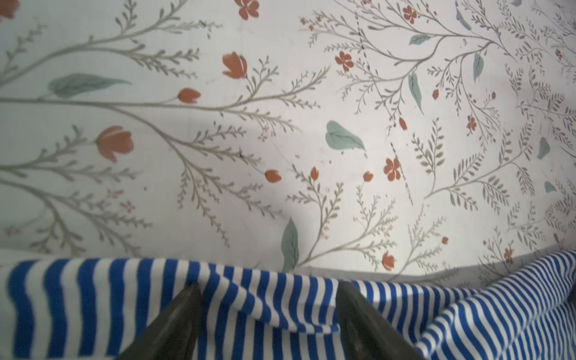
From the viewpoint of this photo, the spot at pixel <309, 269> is 12 centimetres away.
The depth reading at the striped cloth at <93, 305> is 8 centimetres.
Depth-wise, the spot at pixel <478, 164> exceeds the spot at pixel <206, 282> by 9 centimetres.
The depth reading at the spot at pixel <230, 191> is 11 centimetres.
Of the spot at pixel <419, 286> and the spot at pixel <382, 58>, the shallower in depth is the spot at pixel <419, 286>.
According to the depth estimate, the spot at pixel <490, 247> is 17 centimetres from the camera.
